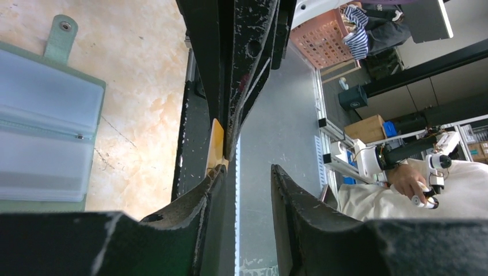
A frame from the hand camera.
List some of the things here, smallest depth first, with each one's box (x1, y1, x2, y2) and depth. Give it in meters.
green zippered pouch: [0, 15, 106, 212], 0.257 m
striped cloth: [342, 5, 369, 60], 0.788 m
cardboard box: [345, 115, 386, 143], 3.609 m
blue box: [383, 121, 398, 138], 3.919 m

